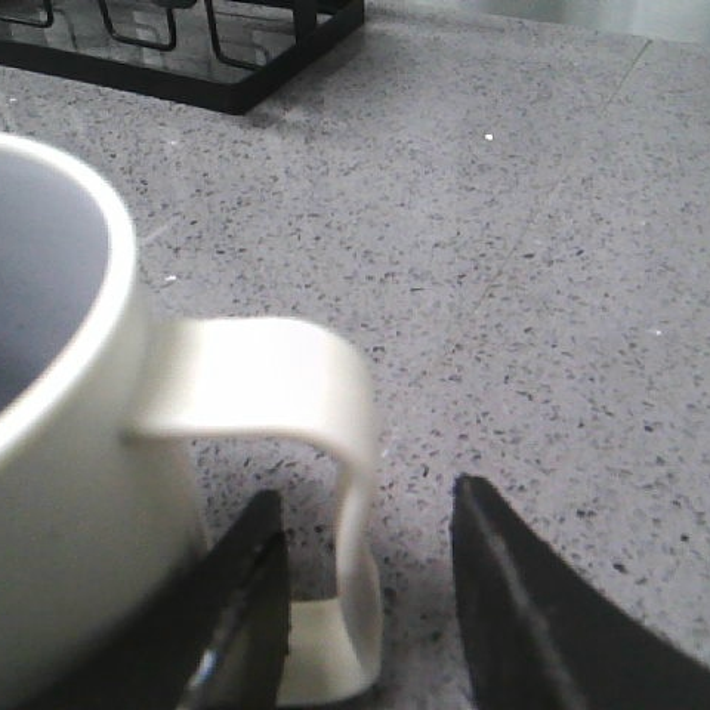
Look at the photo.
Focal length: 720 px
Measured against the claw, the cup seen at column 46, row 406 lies left.
